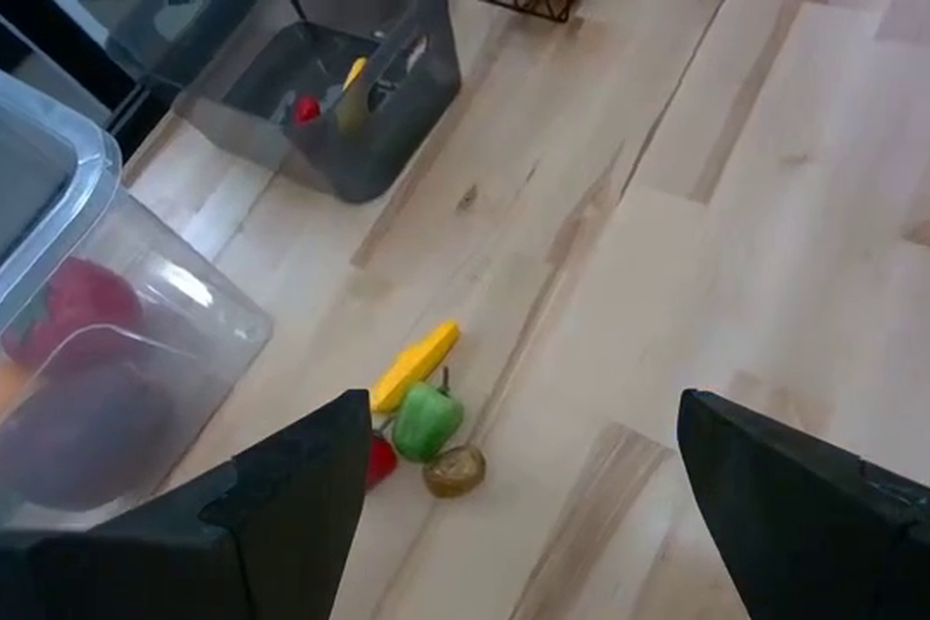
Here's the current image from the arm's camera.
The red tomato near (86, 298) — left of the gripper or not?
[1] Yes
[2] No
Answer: [1] Yes
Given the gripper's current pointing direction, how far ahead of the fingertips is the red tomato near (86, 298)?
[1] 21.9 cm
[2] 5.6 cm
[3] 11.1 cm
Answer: [3] 11.1 cm
